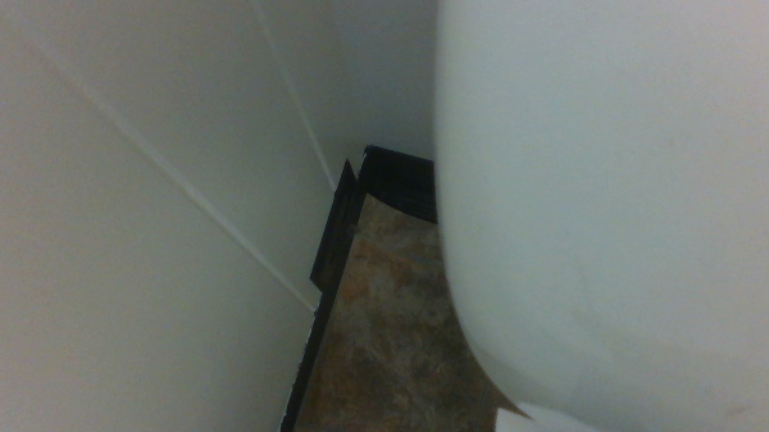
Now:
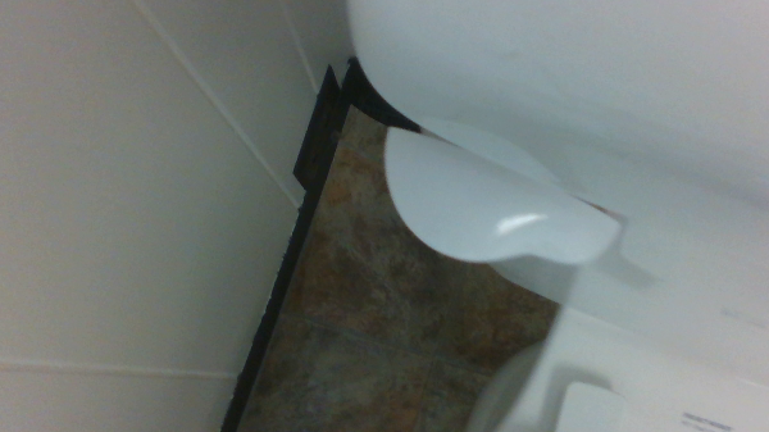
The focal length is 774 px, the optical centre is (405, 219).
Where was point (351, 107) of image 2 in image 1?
[367, 196]
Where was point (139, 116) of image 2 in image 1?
[148, 271]
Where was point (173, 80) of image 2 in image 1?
[187, 220]
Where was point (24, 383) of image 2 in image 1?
out of view
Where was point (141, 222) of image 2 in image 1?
[149, 385]
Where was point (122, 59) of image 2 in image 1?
[129, 214]
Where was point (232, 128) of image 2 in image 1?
[249, 253]
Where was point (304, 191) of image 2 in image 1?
[320, 293]
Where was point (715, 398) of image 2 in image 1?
out of view
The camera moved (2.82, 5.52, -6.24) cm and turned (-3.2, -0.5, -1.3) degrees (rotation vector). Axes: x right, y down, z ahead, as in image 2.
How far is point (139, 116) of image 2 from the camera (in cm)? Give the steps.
Same point in image 1: (148, 271)
Lens distortion: small
Corrected for the turn = (148, 271) rotated by (3.2, 0.5, 1.3) degrees = (155, 222)
Disparity in y = 222 - 116 = 106 px
Pixels from centre = 222 - 219 = 3 px
Depth = (focal length * move down - pixels from centre * move ahead) / disparity = (774 * 5.52 - 3 * (-6.24)) / 106 = (4272.48 - (-18.72)) / 106 = 4291.2 / 106 = 40.5 cm
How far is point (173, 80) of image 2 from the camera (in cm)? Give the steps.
Same point in image 1: (187, 220)
Lens distortion: small
Corrected for the turn = (187, 220) rotated by (3.2, 0.5, 1.3) degrees = (194, 172)
Disparity in y = 172 - 80 = 92 px
Pixels from centre = 172 - 219 = -47 px
Depth = (focal length * move down - pixels from centre * move ahead) / disparity = (774 * 5.52 - (-47) * (-6.24)) / 92 = (4272.48 - 293.28) / 92 = 3979.2 / 92 = 43.3 cm
